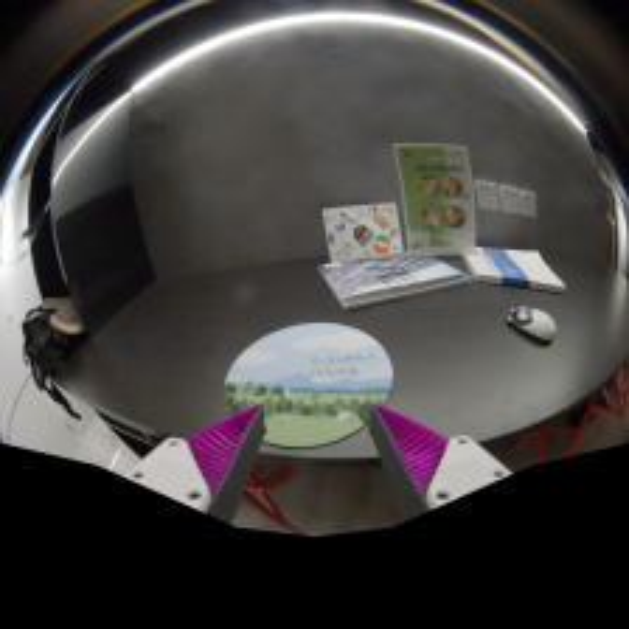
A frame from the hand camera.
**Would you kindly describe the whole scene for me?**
A gripper with two magenta-ribbed fingers reaches over a dark table towards a round mat printed with a landscape. Further back are some papers or booklets, a white stack with a blue band, a computer mouse and two upright printed cards. A plain grey wall stands behind the table, with a bright strip of light curving across the top.

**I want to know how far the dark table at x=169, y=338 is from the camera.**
about 17.6 inches

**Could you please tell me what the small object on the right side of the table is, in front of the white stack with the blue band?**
A computer mouse

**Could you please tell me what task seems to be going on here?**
Picking up or placing a round mat

